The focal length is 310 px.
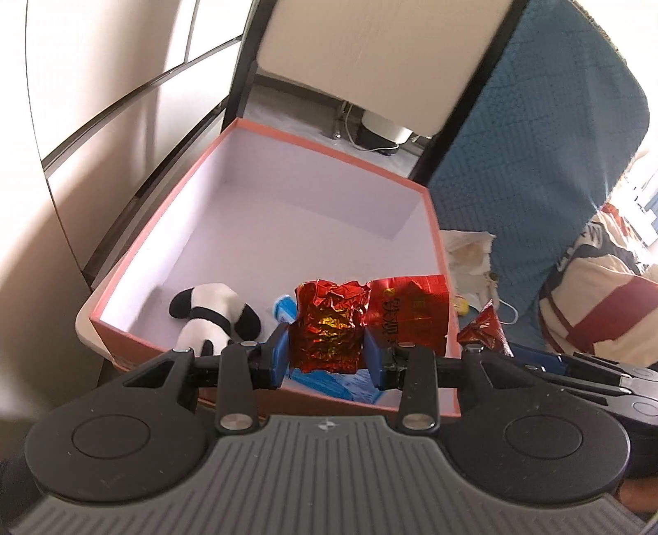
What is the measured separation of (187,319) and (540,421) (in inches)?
12.84

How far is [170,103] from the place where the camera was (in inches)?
19.12

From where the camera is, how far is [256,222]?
0.436 m

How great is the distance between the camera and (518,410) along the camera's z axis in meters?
0.057

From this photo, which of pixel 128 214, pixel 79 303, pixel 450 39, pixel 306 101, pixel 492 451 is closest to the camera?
pixel 492 451

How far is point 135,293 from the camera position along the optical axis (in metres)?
0.241

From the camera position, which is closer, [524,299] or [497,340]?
[497,340]

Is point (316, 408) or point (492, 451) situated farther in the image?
point (316, 408)

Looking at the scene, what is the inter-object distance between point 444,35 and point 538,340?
57.1cm

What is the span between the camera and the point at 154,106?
0.429m

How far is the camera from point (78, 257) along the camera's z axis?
350mm

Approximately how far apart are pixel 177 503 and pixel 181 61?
624 millimetres

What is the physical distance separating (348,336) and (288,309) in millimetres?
150

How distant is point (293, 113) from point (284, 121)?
12.8 cm

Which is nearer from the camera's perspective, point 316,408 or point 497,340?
point 497,340

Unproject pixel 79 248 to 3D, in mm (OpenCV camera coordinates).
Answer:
(-372, -16, 347)

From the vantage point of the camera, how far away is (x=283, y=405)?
20.6 cm

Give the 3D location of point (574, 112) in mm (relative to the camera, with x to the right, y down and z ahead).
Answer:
(386, -229, 325)

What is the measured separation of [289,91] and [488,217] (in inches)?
67.62

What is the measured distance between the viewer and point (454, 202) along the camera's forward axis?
0.461 meters

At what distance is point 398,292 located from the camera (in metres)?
0.167

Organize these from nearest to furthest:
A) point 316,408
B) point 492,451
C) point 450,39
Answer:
point 492,451 < point 316,408 < point 450,39

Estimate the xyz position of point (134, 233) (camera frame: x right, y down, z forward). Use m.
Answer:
(-0.373, -0.048, 0.508)
